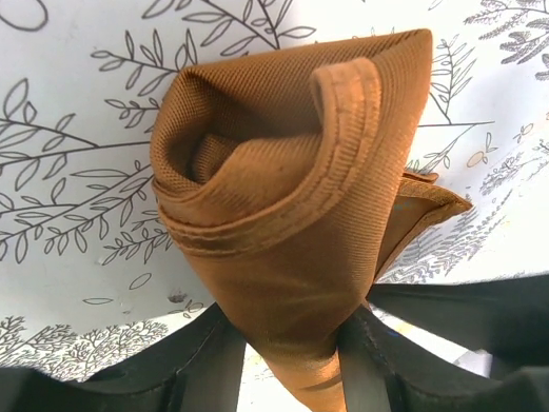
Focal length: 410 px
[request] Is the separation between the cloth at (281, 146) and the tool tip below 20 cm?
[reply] Yes
